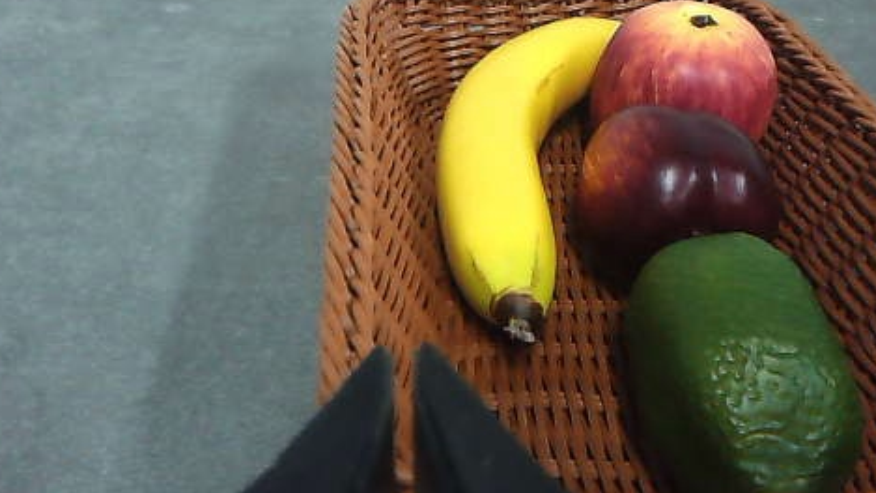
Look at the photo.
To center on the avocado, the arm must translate right.
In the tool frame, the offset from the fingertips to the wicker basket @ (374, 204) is 10 mm left, 29 mm down and 130 mm forward.
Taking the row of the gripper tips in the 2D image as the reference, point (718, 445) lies below it.
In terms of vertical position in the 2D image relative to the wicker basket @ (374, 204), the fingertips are further down.
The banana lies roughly 173 mm from the fingertips.
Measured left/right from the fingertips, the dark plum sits 84 mm right.
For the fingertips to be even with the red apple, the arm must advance 203 mm.
